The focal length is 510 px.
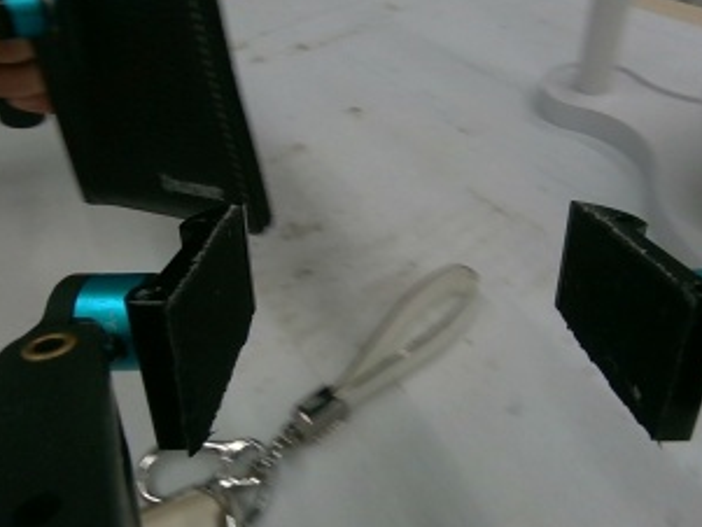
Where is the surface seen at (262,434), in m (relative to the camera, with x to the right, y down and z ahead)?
(-0.032, 0.062, 0.185)

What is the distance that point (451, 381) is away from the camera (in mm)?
189

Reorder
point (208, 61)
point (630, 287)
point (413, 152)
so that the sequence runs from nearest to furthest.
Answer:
point (630, 287) → point (208, 61) → point (413, 152)

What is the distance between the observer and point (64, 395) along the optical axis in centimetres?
6.2

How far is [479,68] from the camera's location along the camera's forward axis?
35.0 cm

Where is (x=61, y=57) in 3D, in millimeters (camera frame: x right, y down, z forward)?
(-95, -68, 169)

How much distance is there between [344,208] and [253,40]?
0.819 feet

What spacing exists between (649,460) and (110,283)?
0.166m

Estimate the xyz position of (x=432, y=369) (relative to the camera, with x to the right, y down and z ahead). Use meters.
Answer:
(0.031, 0.041, 0.193)

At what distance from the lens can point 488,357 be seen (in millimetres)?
193

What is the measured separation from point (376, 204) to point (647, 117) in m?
0.150

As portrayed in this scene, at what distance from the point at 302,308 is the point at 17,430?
16.7 cm

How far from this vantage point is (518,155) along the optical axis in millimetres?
277

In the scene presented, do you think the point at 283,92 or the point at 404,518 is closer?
the point at 404,518

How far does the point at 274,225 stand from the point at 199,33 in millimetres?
137

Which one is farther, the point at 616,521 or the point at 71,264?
the point at 71,264

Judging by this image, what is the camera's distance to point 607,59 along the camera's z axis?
10.80 inches

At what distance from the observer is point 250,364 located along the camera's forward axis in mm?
207

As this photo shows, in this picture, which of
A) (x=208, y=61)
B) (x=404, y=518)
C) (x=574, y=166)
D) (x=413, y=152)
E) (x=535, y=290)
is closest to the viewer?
(x=208, y=61)

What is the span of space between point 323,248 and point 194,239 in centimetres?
15.6

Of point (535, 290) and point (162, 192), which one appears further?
point (535, 290)

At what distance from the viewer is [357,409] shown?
18.7cm

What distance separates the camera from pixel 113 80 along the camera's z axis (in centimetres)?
16.2
